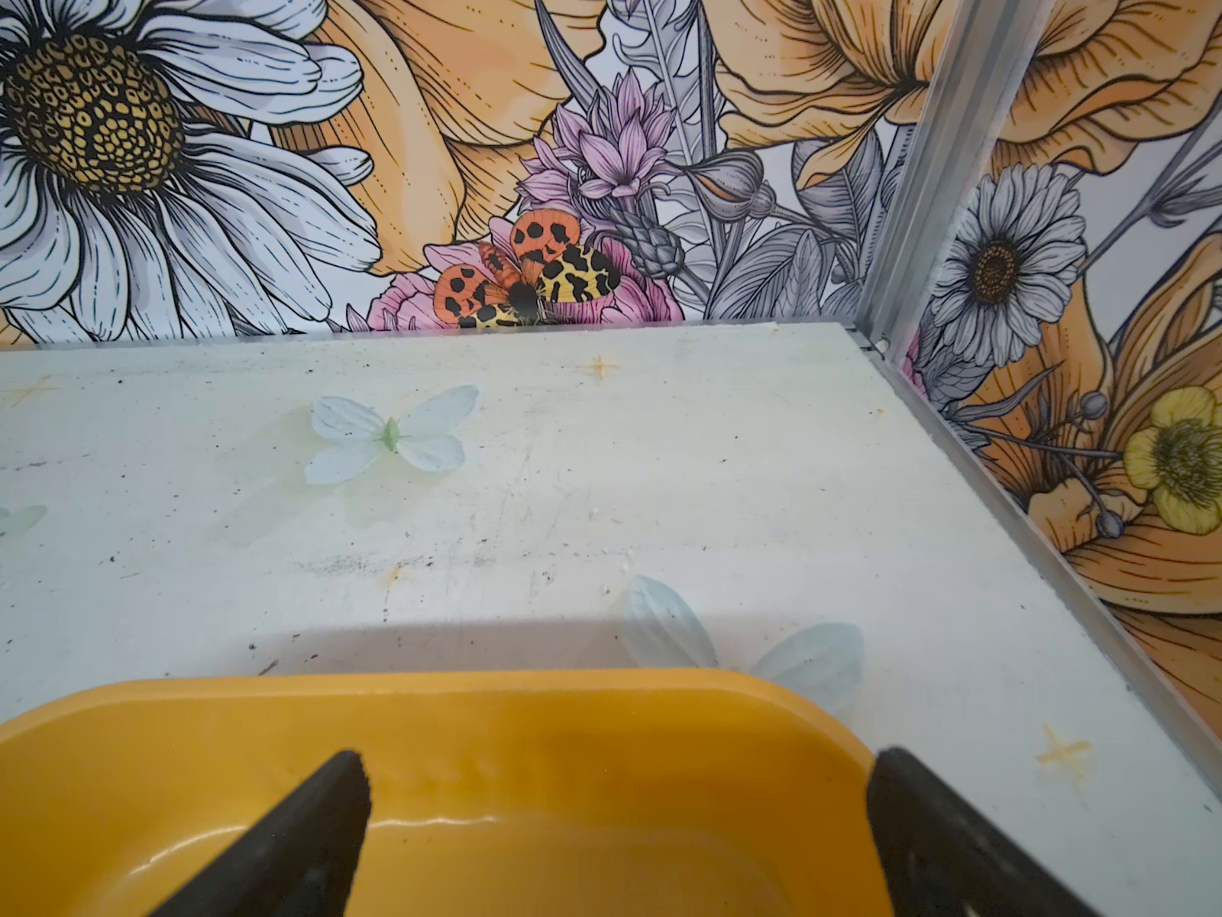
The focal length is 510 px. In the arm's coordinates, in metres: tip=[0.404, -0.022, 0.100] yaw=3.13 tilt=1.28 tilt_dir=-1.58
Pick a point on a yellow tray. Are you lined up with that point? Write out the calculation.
Yellow tray: at (415, 691)
Where the gripper would land, going straight down: (613, 894)
Gap right in the picture ≈ -0.051 m
Gap up in the picture ≈ 0.030 m
Picture right, in the arm's axes = (cos(yaw), sin(yaw)) = (cos(3.13), sin(3.13)) = (-1.000, 0.012)
Picture up, in the arm's axes = (-sin(yaw), cos(yaw)) = (-0.012, -1.000)
Move = gap right × picture right + gap up × picture up = -0.051 × (-1.000, 0.012) + 0.030 × (-0.012, -1.000) = (0.051, -0.031) m
Target = tip + move = (0.404, -0.022) + (0.051, -0.031) = (0.455, -0.053) m
Length of the move = √(0.051² + (-0.031)²) = 0.060 m
Lined up (within 0.02 m)? 0.060 ≥ 0.02, so no
